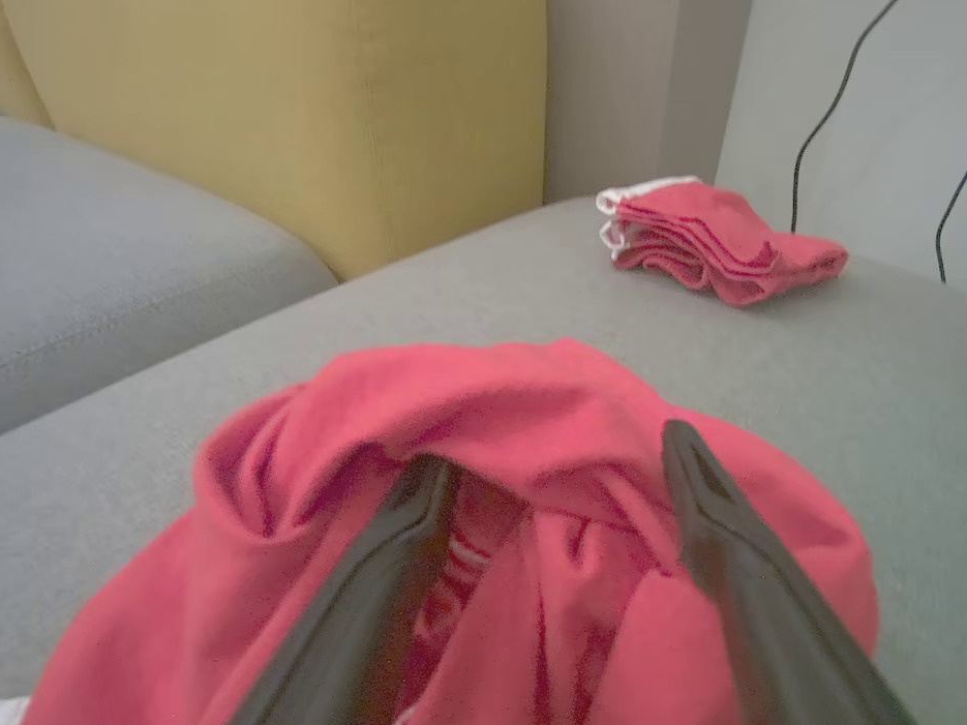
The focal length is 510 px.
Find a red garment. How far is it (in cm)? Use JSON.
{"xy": [686, 231], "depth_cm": 35.0}
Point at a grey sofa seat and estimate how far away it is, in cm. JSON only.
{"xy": [79, 265], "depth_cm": 43.2}
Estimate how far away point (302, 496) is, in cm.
8.7
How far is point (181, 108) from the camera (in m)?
0.653
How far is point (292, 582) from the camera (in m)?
0.088
